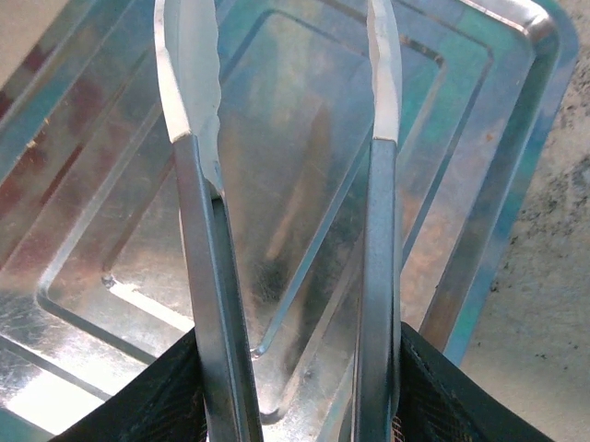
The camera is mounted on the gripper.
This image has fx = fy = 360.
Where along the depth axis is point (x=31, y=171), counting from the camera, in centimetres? About 17.9 cm.
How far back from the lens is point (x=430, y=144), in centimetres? About 20.1 cm.
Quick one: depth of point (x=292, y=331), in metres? About 0.177 m.
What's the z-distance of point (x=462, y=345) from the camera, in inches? About 6.9 in.
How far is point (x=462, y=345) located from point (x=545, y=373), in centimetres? About 5.2 cm.
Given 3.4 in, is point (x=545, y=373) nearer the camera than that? No.
